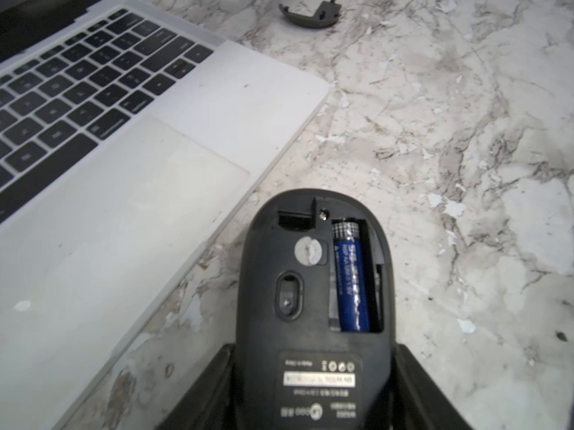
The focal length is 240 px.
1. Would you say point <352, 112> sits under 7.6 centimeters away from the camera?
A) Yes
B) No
B) No
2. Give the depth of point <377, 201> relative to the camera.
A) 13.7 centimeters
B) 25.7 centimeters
A) 13.7 centimeters
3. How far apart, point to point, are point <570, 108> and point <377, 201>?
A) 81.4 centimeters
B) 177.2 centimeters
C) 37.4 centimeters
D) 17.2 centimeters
D) 17.2 centimeters
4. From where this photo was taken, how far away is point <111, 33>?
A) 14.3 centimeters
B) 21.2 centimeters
B) 21.2 centimeters
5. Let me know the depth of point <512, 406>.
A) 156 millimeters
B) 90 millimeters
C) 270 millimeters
B) 90 millimeters
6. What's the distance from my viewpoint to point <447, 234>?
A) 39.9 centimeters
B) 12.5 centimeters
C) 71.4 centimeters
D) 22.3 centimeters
B) 12.5 centimeters
